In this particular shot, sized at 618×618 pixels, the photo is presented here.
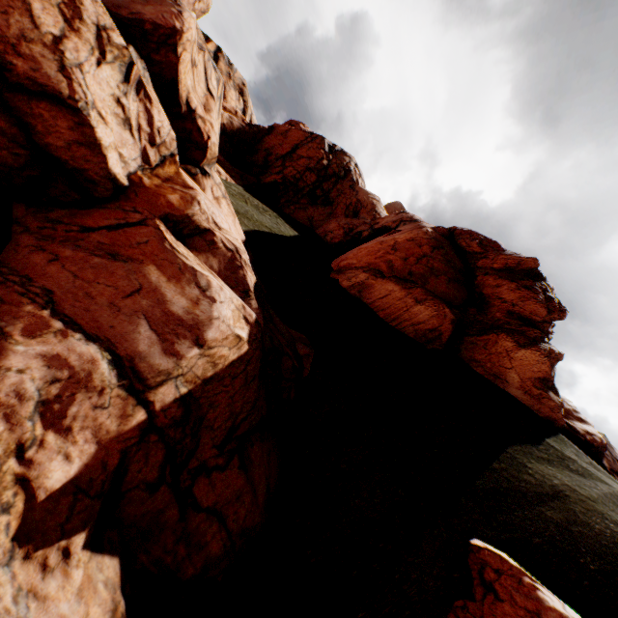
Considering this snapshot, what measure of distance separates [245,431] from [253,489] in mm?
1345

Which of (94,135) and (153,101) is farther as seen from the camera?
(153,101)

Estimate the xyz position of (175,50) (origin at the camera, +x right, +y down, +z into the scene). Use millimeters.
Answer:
(-4260, -8229, 9844)

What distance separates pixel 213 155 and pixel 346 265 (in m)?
9.90

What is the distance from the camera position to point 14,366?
482 centimetres

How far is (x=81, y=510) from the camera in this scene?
4703 mm

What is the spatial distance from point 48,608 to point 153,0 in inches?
577

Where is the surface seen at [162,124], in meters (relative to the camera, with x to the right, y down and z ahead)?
(-4.65, -5.88, 9.82)

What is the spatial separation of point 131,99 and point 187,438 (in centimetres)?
925

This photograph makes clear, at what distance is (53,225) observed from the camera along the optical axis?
734 centimetres

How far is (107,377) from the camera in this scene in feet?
18.3

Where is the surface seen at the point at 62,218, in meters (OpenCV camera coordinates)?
(-6.00, -2.19, 7.51)

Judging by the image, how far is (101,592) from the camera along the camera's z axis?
4.50m

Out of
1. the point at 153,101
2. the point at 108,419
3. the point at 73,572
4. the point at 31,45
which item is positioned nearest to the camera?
the point at 73,572

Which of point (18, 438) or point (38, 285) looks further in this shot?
point (38, 285)

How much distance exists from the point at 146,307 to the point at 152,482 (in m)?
3.45

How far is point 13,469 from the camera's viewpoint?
4.25 metres

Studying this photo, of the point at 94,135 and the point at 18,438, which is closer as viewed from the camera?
the point at 18,438

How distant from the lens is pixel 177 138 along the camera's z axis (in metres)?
11.9

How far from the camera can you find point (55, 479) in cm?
456

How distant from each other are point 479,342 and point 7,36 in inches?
753

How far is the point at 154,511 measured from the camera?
5.71m

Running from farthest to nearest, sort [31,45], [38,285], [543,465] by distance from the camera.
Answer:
[543,465]
[31,45]
[38,285]
